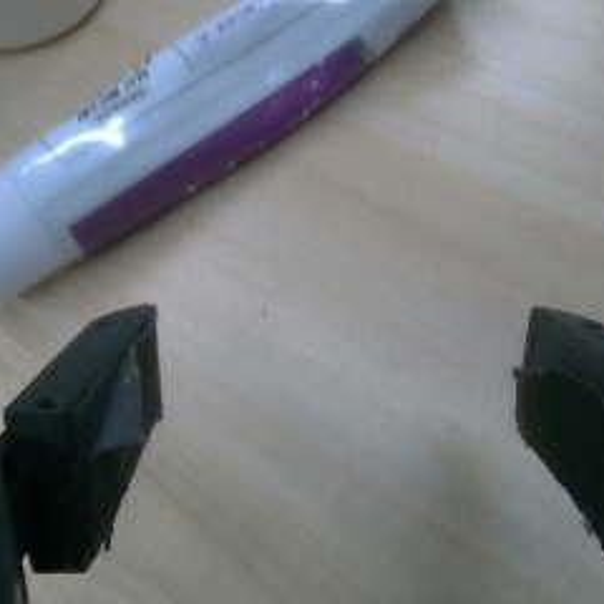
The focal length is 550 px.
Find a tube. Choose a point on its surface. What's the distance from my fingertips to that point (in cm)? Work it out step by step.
Where the fingertips would meet: at (331, 333), depth ≈ 11.2 cm
Tube: at (184, 119), depth ≈ 14.7 cm
Ahead = object depth − fingertip depth = 14.7 − 11.2 = 3.5 cm
Right of the fingertips ≈ -3.7 cm
Down from the fingertips ≈ -5.5 cm
Distance = √(ahead² + right² + down²) = √(3.5² + (-3.7)² + (-5.5)²) = 7.5 cm
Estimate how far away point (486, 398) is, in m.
0.132
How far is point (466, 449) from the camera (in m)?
0.128
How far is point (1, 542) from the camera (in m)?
0.051
